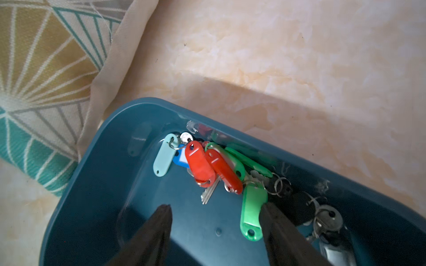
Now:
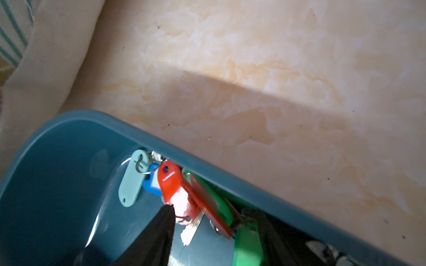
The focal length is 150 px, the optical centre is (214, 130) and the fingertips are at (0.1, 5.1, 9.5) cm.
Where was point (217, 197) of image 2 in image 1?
[235, 159]
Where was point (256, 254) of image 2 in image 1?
[257, 203]
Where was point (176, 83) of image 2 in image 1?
[198, 86]
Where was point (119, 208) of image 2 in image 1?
[152, 179]
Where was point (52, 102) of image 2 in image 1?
[111, 96]
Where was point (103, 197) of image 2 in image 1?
[139, 171]
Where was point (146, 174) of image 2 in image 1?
[177, 149]
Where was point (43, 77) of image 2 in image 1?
[110, 78]
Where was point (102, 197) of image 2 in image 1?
[138, 172]
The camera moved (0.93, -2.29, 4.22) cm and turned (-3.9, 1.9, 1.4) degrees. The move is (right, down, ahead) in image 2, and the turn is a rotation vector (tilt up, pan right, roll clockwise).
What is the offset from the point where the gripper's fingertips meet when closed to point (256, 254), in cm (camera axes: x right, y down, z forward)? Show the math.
In image 1: (257, 203)
Lens distortion: small
With the camera's turn undone = (257, 203) rotated by (3.9, -1.9, -1.4) degrees = (252, 189)
Parallax in y = 189 - 254 = -65 px
Pixels from centre = 189 - 130 = 59 px
Depth = (focal length * move down - pixels from centre * move ahead) / parallax = (150 * (-2.29) - 59 * 4.22) / (-65) = (-343.5 - 248.98) / (-65) = -592.48 / (-65) = 9.1 cm
Right of the camera ~ 2.6 cm
Down from the camera ~ 7.1 cm
From the fingertips = (right, down, depth) - fingertips = (2.6, 7.1, 9.1) - (0.1, 5.1, 9.5) = (2.5, 2.0, -0.4) cm
Between the fingers? maybe
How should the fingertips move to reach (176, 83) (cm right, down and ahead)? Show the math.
In image 1: (198, 86)
Lens distortion: small
With the camera's turn undone = (198, 86) rotated by (3.9, -1.9, -1.4) degrees = (191, 75)
Parallax in x = 191 - 176 = 15 px
Pixels from centre = 191 - 214 = -23 px
Depth = (focal length * move right - pixels from centre * move ahead) / parallax = (150 * 0.93 - (-23) * 4.22) / 15 = (139.5 - (-97.06)) / 15 = 236.56 / 15 = 15.8 cm
Right of the camera ~ -4.0 cm
Down from the camera ~ -4.7 cm
From the fingertips = (right, down, depth) - fingertips = (-4.0, -4.7, 15.8) - (0.1, 5.1, 9.5) = (-4.1, -9.8, 6.3) cm
Between the fingers? no
